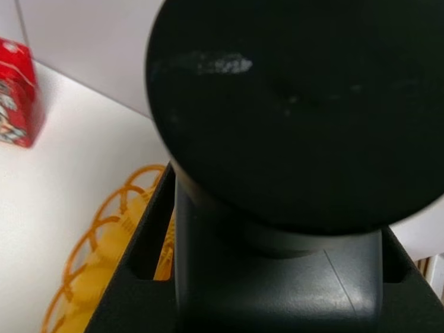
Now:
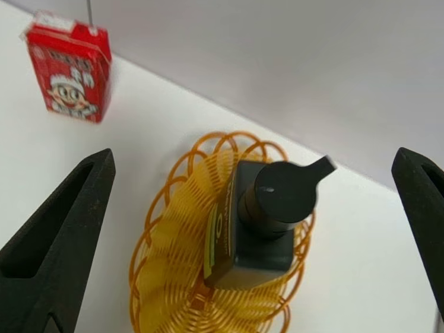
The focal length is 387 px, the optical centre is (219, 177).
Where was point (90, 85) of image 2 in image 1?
[12, 107]
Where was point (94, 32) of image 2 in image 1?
[11, 49]
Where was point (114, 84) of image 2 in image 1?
[48, 103]
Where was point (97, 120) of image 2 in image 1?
[27, 145]
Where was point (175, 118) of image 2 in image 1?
[120, 143]
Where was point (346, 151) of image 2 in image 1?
hidden
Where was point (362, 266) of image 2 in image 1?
hidden
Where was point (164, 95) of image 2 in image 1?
[108, 117]
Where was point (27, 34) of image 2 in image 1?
out of view
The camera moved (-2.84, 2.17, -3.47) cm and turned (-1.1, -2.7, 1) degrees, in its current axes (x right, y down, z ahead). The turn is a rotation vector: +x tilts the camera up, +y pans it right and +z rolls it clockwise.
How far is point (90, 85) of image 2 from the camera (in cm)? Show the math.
In image 1: (12, 107)
Lens distortion: small
Corrected for the turn = (12, 107) rotated by (1.1, 2.7, -1) degrees = (33, 104)
Parallax in x = 33 - 90 = -57 px
Pixels from centre = 33 - 219 = -186 px
Depth = (focal length · move right - pixels from centre · move ahead) / parallax = (387 · (-2.84) - (-186) · (-3.47)) / (-57) = (-1099.08 - 645.42) / (-57) = -1744.5 / (-57) = 30.6 cm
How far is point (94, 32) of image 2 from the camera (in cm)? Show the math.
In image 1: (11, 49)
Lens distortion: small
Corrected for the turn = (11, 49) rotated by (1.1, 2.7, -1) degrees = (31, 47)
Parallax in x = 31 - 94 = -63 px
Pixels from centre = 31 - 219 = -188 px
Depth = (focal length · move right - pixels from centre · move ahead) / parallax = (387 · (-2.84) - (-188) · (-3.47)) / (-63) = (-1099.08 - 652.36) / (-63) = -1751.44 / (-63) = 27.8 cm
